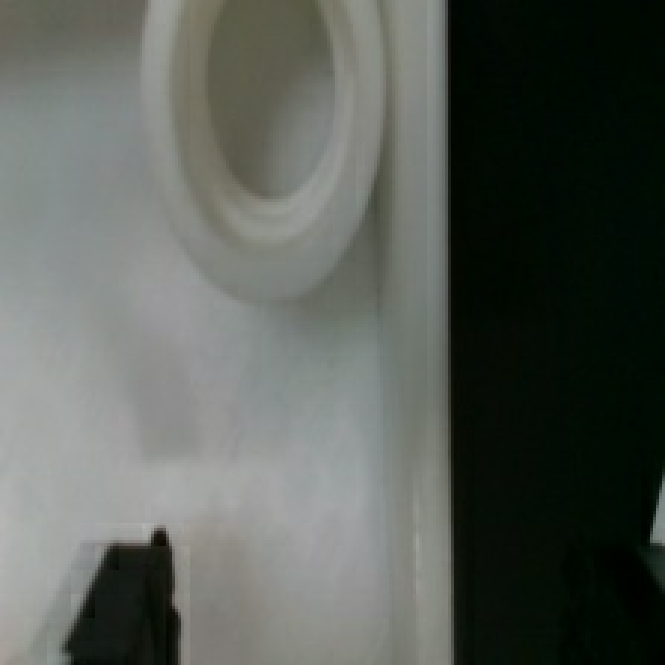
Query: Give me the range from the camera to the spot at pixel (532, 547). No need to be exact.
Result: The estimated depth of the spot at pixel (532, 547) from the camera is 11 cm.
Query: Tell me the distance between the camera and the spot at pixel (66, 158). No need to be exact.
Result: As far as I can tell, the spot at pixel (66, 158) is 8 cm from the camera.
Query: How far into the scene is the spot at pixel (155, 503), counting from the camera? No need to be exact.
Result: The spot at pixel (155, 503) is at a depth of 10 cm.
